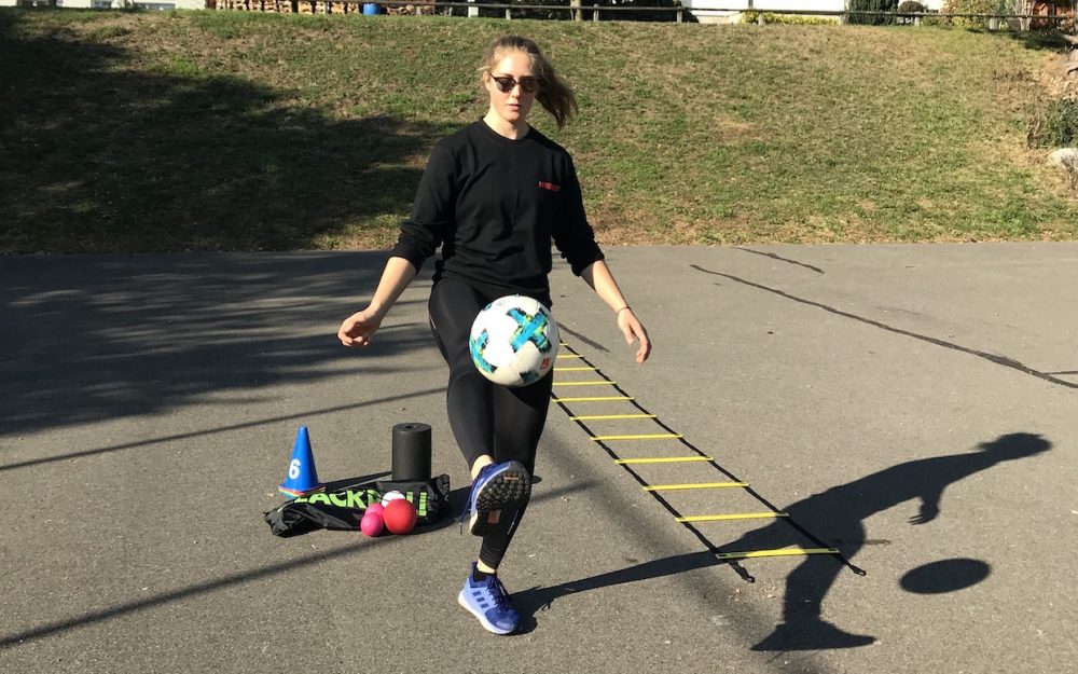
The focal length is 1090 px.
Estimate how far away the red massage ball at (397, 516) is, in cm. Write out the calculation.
Opposite edges: (399, 498), (399, 535)
Physical size: about 18.6 cm
Size in the image = 535 - 498 = 37 px
Depth = focal length * physical size / size in the image = 1090 * 18.6 / 37 = 547.9 cm
